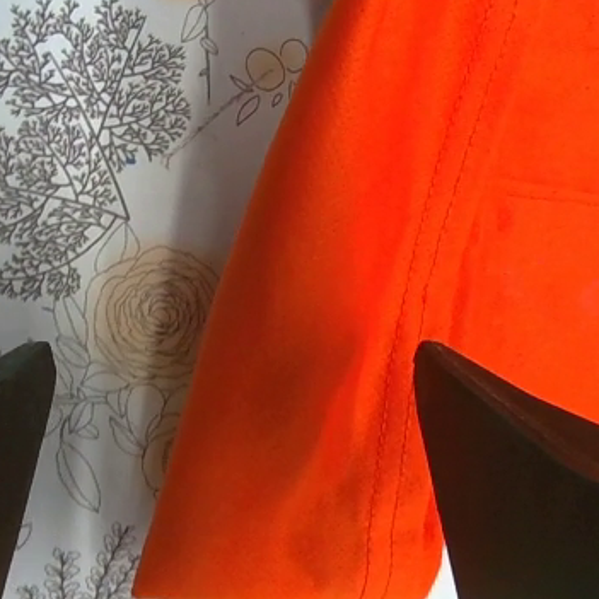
the bright orange-red cloth t-shirt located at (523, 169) side relative to gripper (left/right): Right.
